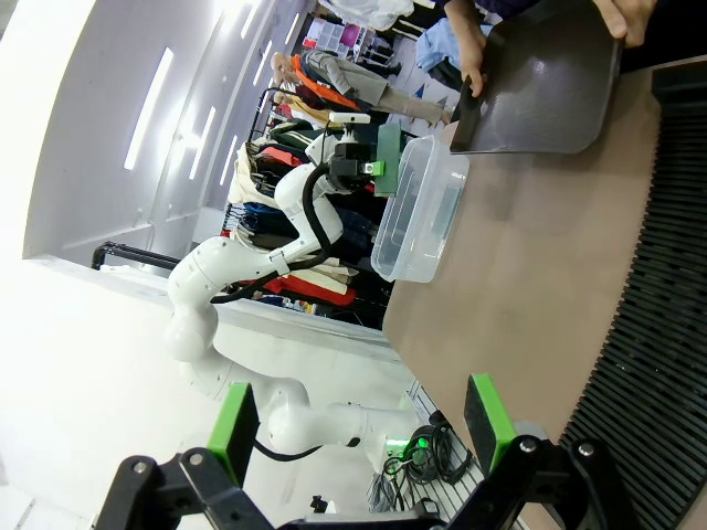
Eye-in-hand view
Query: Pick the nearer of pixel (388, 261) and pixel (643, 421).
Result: Pixel (643, 421).
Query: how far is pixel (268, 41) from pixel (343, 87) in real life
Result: 3.45 metres.
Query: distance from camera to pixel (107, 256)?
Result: 1.96 metres.
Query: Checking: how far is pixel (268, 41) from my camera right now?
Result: 5.14 metres.
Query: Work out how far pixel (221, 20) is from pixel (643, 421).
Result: 4.33 metres.
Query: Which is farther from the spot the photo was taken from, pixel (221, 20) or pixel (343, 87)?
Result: Pixel (221, 20).
